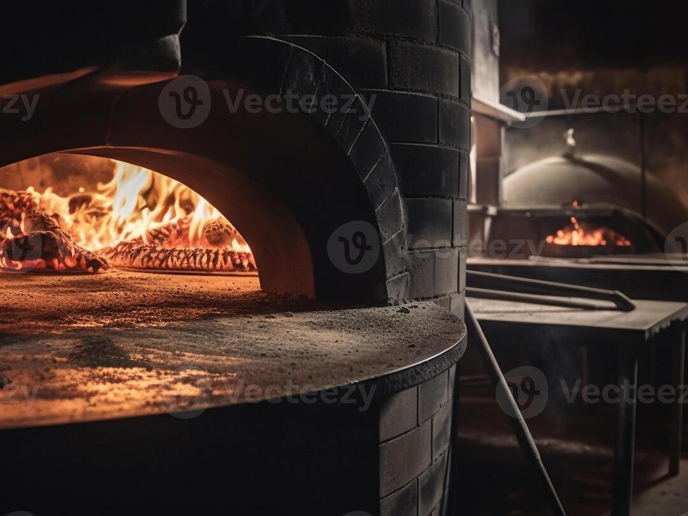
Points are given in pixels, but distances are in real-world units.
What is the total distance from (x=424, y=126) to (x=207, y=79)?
1.13 meters

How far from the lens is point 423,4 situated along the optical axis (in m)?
3.40

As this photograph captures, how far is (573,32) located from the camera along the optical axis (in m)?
11.3

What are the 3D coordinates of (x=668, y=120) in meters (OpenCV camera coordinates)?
(4.96, -2.10, 11.40)

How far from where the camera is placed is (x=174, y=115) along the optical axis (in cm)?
297

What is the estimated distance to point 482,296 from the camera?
5.53 meters

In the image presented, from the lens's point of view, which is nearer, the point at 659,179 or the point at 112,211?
the point at 112,211

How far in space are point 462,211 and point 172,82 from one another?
67.7 inches

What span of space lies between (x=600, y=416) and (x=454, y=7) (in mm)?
4577

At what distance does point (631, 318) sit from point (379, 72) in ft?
8.25

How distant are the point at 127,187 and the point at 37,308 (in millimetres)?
2112

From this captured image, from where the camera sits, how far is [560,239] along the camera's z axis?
34.2ft

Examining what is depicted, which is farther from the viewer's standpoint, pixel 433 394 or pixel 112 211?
pixel 112 211

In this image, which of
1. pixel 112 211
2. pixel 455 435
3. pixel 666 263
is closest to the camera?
pixel 455 435

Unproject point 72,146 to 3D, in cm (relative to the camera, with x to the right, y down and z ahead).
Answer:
(-114, -47, 297)

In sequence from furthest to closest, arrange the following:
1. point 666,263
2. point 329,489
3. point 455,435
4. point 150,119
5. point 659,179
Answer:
point 659,179, point 666,263, point 455,435, point 150,119, point 329,489

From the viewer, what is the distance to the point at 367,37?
3161 mm

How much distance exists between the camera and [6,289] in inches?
142

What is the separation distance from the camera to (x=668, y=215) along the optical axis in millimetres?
11197

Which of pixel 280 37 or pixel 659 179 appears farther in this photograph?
pixel 659 179

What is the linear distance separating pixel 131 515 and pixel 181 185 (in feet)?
9.61

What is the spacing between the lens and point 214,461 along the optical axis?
7.73ft

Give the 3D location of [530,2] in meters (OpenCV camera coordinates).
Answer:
(2.79, -3.85, 11.10)
